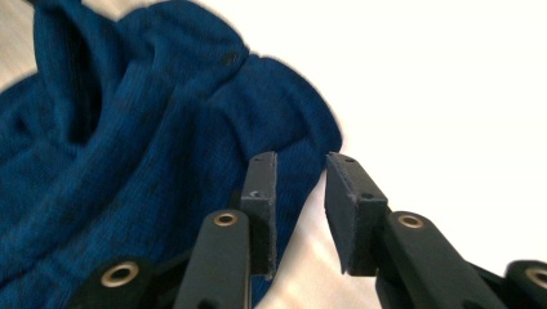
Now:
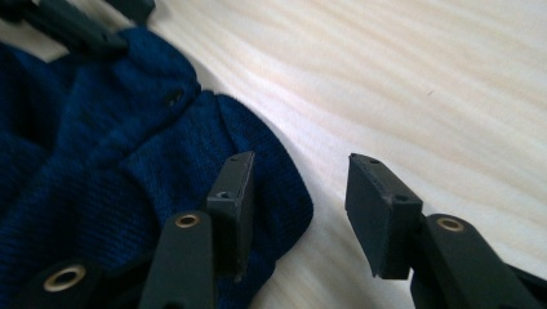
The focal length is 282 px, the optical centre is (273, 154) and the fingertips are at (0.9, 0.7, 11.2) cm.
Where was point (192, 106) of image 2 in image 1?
[246, 64]
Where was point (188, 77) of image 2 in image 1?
[239, 43]
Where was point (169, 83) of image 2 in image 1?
[223, 46]
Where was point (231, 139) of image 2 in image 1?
[281, 86]
